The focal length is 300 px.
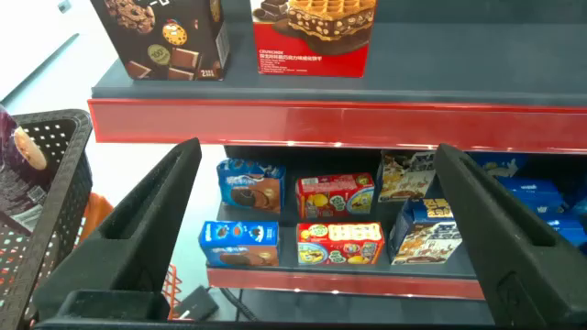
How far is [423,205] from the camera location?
0.484m

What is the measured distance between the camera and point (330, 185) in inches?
23.85

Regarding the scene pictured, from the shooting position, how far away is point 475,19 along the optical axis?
1.181ft

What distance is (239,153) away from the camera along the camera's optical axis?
0.651 m

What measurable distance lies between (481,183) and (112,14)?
0.899ft

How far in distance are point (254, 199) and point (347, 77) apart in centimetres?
43.3

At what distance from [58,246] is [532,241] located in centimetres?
34.0

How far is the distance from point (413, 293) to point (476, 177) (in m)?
0.569

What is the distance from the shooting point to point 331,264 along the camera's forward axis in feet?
1.904

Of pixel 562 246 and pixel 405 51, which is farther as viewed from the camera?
pixel 405 51

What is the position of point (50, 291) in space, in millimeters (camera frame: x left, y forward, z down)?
(54, 65, 27)

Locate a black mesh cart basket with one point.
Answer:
[45,216]

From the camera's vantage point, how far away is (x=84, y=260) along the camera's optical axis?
2.85 inches

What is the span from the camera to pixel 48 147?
342 mm

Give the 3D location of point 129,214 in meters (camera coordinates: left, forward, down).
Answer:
(0.049, 0.089, 0.013)

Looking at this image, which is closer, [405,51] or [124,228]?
[124,228]

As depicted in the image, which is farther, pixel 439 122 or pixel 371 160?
pixel 371 160

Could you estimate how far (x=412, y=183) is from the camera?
632 mm
